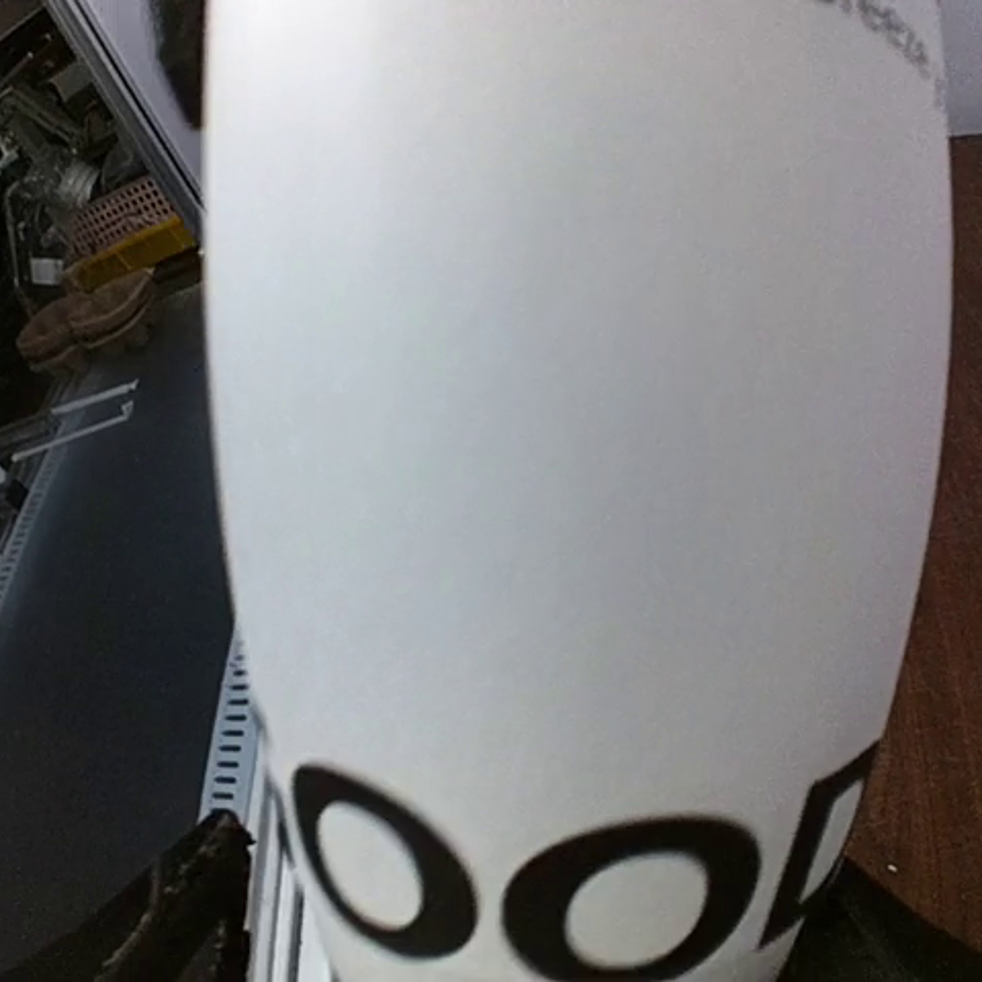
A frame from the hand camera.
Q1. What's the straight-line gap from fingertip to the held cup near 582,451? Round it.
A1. 0.08 m

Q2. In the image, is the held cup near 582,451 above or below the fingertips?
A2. above

